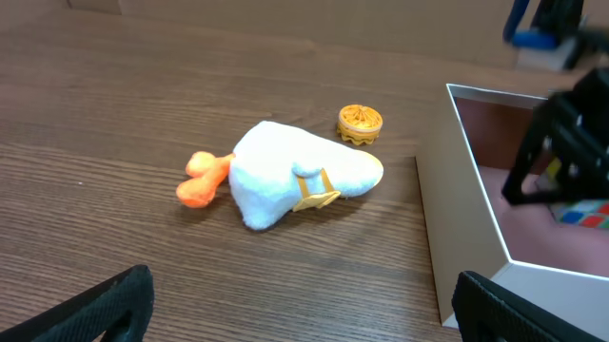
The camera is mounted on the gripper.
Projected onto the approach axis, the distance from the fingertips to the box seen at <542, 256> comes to 137 millimetres.
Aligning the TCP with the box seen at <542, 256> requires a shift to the right.
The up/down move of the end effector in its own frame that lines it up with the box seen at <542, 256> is 112 millimetres down.
